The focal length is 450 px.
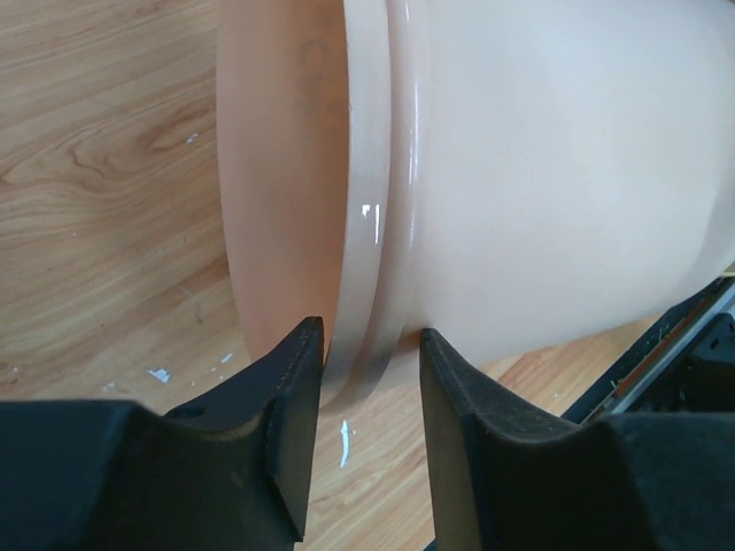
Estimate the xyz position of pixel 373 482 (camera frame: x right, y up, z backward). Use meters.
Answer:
(-0.001, -0.153, -0.336)

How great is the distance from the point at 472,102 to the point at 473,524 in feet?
0.334

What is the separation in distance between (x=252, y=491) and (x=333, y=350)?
66 mm

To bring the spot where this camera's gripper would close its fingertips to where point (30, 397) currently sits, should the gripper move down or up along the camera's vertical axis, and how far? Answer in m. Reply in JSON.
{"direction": "down", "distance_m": 0.051}

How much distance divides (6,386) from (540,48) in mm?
319

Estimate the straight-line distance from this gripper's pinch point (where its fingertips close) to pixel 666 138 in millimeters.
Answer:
122

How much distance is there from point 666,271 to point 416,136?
0.419 feet

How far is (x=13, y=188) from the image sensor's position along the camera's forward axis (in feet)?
0.867

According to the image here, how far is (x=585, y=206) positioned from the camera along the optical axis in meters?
0.143

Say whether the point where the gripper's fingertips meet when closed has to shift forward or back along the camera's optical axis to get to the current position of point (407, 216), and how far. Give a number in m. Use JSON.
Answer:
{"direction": "back", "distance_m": 0.036}

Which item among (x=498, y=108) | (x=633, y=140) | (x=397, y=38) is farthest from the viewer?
(x=633, y=140)

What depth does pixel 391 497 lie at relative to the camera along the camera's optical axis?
13.40 inches

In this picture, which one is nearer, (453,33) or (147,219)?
(453,33)

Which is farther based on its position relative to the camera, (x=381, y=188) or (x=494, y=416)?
(x=381, y=188)

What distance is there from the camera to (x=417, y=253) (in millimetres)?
119

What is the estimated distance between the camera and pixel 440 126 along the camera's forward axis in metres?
0.118

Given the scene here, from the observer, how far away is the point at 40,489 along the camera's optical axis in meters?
0.030

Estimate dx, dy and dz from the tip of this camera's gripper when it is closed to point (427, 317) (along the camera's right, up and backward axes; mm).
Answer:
(17, 7, 14)

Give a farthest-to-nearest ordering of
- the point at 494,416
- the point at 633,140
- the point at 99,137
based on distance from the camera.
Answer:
the point at 99,137, the point at 633,140, the point at 494,416

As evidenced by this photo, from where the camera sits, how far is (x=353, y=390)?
0.139 meters

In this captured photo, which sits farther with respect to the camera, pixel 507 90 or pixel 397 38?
pixel 507 90

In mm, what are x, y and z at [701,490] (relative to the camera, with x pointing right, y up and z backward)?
(22, -14, -30)

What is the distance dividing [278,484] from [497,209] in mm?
93

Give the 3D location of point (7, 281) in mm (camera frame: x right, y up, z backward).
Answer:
(-216, -1, -260)

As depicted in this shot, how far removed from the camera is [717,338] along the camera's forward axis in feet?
1.587

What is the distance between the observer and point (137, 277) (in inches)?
11.26

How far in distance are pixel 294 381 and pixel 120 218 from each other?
9.74 inches
